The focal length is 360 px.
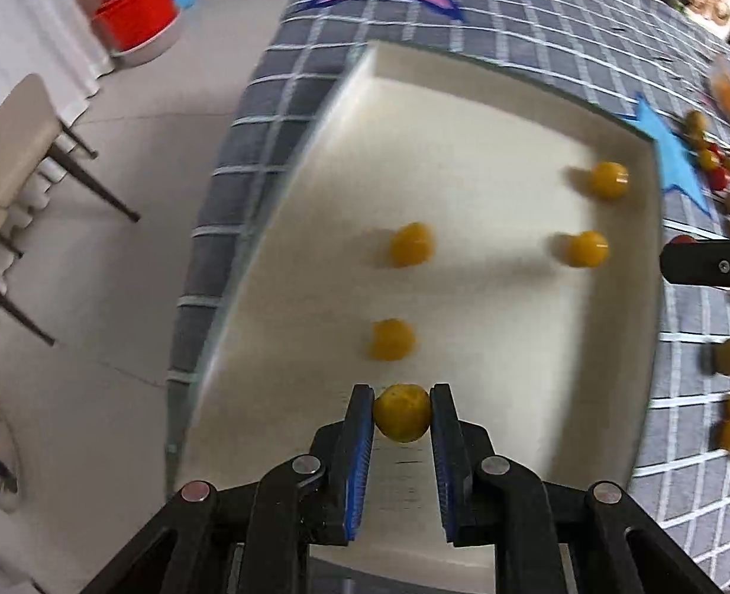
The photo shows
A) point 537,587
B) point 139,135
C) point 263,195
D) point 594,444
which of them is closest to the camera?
point 537,587

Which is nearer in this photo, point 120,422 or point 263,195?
point 263,195

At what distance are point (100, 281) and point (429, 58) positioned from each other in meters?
0.987

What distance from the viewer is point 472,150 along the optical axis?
0.694 ft

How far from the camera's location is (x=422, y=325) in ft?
0.599

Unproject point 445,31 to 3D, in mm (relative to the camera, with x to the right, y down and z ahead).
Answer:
(63, -230, 248)

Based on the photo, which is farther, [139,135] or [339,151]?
[139,135]

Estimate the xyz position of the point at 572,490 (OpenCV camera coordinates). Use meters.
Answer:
(0.048, 0.046, 0.067)

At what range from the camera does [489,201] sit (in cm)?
20.1

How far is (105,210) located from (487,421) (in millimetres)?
1139

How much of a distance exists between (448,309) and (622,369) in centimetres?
10.9

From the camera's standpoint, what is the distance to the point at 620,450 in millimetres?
142

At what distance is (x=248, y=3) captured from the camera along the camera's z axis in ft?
3.648

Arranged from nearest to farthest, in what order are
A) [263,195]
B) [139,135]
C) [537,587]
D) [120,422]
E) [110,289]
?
[537,587] < [263,195] < [120,422] < [110,289] < [139,135]

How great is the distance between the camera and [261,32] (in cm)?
103.8

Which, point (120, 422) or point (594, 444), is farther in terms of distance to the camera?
point (120, 422)

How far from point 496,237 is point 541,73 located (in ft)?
0.565

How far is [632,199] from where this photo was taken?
19.5cm

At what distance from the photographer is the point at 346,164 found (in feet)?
0.692

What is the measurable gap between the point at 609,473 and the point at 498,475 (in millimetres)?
130

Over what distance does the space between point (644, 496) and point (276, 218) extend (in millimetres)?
272

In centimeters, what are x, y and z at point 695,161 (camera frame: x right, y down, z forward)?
(29.6, -12.7, 21.1)

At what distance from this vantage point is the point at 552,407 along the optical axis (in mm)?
168
